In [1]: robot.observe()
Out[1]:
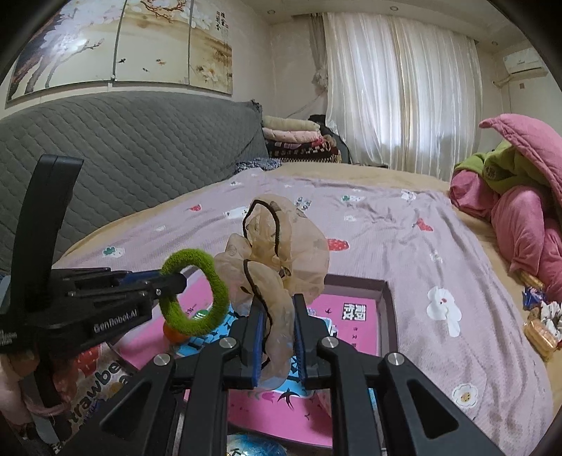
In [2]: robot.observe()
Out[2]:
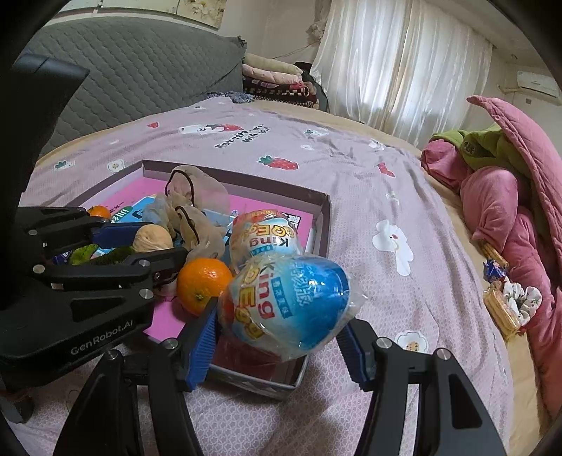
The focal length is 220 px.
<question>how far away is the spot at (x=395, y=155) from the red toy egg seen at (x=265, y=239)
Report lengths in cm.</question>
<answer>69.0</answer>
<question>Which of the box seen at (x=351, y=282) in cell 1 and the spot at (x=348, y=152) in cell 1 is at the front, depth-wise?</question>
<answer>box seen at (x=351, y=282) in cell 1</answer>
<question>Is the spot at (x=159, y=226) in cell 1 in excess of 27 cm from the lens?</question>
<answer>Yes</answer>
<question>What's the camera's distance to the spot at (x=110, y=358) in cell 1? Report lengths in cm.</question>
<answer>18.2</answer>
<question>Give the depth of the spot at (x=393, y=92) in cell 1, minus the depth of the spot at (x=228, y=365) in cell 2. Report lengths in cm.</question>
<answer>170.6</answer>
